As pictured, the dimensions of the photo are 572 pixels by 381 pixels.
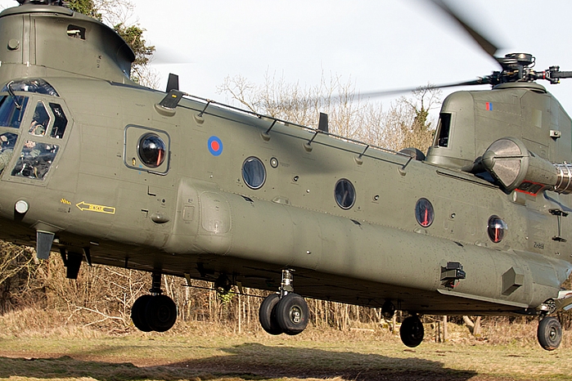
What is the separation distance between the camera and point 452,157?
15.4m

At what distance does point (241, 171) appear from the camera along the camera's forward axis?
37.5 feet

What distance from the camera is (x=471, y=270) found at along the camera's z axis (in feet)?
44.6

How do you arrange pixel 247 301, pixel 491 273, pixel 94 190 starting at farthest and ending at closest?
1. pixel 247 301
2. pixel 491 273
3. pixel 94 190

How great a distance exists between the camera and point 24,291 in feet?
97.4

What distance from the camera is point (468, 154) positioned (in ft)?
50.9

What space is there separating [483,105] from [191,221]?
7524 mm

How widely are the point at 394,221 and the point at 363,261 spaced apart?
60.8 inches

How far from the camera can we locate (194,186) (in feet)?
35.2

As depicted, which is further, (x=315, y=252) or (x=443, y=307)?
(x=443, y=307)

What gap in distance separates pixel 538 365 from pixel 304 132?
1023 centimetres

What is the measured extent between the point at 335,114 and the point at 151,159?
75.8 feet

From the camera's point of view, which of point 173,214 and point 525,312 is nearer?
point 173,214

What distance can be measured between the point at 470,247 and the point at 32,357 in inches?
418

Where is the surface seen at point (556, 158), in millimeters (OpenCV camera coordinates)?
(5604, -669, 16581)

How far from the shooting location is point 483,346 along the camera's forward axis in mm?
26042

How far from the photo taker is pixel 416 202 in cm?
1370

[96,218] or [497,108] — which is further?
[497,108]

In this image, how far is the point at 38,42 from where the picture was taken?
1072cm

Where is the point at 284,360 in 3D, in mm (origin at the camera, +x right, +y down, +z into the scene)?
(-42, 4182, 19584)

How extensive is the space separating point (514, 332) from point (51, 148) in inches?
874

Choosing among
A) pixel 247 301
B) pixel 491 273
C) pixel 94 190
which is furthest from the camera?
pixel 247 301

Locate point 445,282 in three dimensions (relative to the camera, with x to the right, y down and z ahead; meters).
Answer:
(2.63, 1.52, 13.19)
